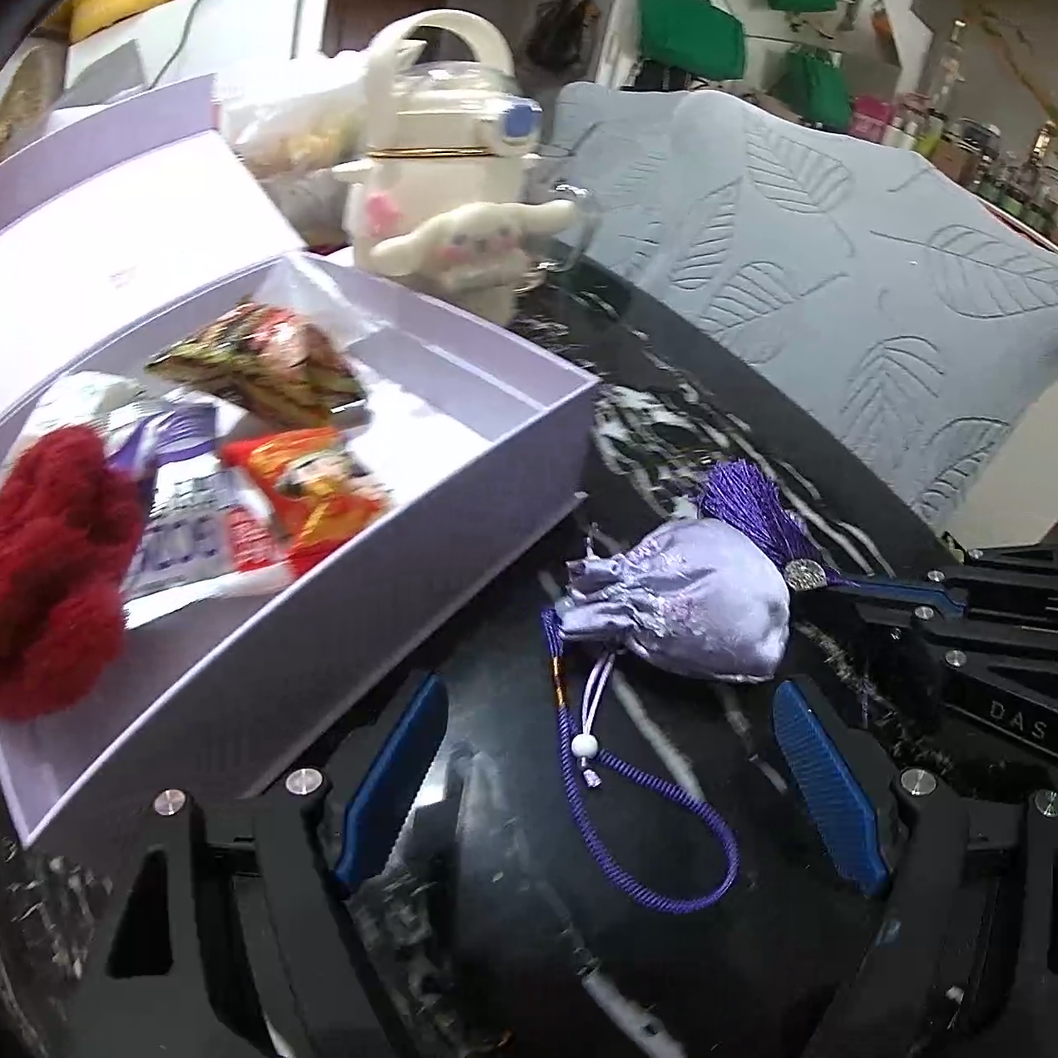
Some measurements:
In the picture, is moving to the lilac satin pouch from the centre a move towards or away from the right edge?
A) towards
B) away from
A) towards
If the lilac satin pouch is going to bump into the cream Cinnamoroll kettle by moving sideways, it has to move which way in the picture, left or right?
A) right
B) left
B) left
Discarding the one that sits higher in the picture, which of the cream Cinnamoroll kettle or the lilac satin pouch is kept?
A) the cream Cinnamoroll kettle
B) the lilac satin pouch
B) the lilac satin pouch
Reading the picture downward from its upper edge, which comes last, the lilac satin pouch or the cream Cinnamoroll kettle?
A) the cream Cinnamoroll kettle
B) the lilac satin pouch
B) the lilac satin pouch
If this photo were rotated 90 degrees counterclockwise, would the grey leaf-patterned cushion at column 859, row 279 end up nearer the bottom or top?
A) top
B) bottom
A) top
